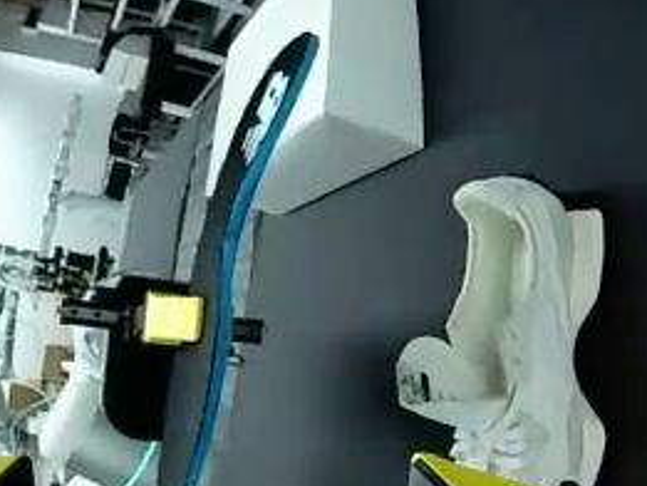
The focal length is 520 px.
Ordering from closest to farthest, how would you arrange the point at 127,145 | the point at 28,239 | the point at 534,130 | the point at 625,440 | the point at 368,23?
1. the point at 625,440
2. the point at 534,130
3. the point at 368,23
4. the point at 127,145
5. the point at 28,239

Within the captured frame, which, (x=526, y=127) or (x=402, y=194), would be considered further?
(x=402, y=194)

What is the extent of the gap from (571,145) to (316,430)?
48.3cm

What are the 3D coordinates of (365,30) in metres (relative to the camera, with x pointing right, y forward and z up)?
(0.058, 0.587, 0.251)

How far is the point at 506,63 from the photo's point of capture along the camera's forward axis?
1.654 feet

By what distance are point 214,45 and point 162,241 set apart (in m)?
3.53

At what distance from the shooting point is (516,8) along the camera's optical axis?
19.56 inches

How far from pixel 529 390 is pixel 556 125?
25.0cm

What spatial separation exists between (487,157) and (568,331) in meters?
0.22

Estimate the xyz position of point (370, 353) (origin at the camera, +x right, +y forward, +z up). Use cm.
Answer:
(5.9, 61.8, -13.1)

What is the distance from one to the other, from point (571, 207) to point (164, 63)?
3.55 metres

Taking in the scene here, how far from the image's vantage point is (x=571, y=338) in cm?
36.7

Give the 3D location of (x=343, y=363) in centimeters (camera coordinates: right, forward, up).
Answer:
(2.8, 66.2, -15.4)

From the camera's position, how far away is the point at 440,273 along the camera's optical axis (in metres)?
0.55

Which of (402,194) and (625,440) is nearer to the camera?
(625,440)

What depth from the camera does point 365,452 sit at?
577 millimetres

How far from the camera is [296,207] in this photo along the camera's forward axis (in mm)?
851

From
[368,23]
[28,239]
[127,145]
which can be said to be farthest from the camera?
[28,239]

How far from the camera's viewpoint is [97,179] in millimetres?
4482

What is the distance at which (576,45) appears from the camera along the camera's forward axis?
1.397ft

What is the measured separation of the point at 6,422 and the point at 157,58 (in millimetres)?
2857

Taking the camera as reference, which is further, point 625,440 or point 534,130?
point 534,130

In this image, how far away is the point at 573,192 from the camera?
1.359ft
